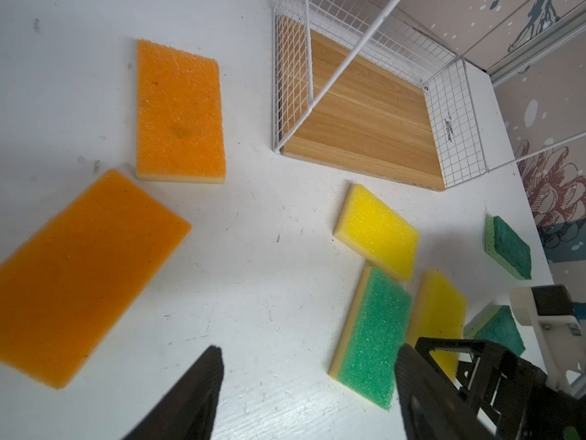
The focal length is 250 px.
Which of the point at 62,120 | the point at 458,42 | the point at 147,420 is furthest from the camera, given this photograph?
the point at 458,42

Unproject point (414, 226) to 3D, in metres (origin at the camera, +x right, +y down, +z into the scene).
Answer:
(0.182, 0.009, 0.359)

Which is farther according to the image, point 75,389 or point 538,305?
point 538,305

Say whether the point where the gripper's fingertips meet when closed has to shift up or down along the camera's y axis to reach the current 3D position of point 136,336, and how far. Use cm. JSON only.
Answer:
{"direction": "down", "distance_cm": 3.1}

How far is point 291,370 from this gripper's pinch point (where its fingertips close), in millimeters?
159

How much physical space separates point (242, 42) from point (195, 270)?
0.250 meters

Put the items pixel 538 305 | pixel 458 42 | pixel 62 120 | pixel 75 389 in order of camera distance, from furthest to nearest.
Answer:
1. pixel 458 42
2. pixel 538 305
3. pixel 62 120
4. pixel 75 389

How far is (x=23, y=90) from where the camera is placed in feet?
0.637

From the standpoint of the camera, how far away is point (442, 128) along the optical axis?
18.17 inches

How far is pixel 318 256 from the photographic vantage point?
272 millimetres

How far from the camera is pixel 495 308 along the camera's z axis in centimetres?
39.5

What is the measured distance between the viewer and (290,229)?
0.870ft

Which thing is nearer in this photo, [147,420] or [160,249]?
[147,420]

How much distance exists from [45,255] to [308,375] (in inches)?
8.66

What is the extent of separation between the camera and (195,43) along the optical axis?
0.266m

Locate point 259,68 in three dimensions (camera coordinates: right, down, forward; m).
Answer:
(-0.040, -0.170, 0.296)

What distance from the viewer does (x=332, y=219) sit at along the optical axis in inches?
11.54

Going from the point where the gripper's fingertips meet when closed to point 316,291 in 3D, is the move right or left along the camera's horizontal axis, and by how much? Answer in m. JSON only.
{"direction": "right", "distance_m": 0.021}

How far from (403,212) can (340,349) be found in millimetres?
204

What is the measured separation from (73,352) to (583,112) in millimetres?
943

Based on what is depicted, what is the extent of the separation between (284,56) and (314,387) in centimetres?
34.1

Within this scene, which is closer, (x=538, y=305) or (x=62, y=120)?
(x=62, y=120)

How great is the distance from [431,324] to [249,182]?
0.883 ft

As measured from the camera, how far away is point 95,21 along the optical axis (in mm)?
227

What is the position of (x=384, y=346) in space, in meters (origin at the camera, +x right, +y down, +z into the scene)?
(0.097, 0.125, 0.259)

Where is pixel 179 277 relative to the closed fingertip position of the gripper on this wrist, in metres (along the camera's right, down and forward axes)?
(-0.098, -0.005, 0.116)

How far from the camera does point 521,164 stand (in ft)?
2.086
